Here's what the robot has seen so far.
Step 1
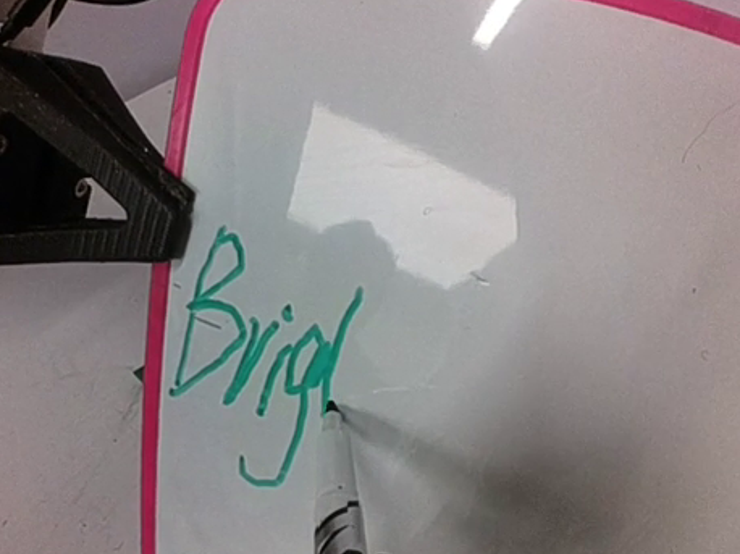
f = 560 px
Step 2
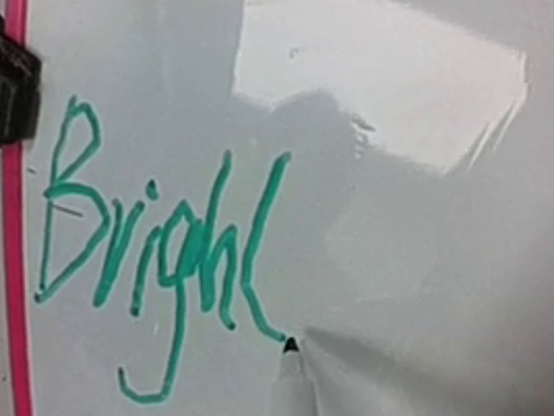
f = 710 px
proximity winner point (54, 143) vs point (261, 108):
Point (261, 108)
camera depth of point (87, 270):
0.161 metres
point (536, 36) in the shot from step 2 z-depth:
0.109 metres
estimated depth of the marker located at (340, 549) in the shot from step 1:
0.091 metres
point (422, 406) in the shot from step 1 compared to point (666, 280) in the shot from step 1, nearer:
Point (666, 280) in the shot from step 1
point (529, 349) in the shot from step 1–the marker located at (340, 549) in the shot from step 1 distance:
0.058 metres
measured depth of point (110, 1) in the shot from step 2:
0.140 metres
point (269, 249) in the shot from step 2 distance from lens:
0.140 metres
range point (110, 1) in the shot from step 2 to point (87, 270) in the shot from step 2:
0.061 metres
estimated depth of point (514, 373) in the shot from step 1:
0.119 metres
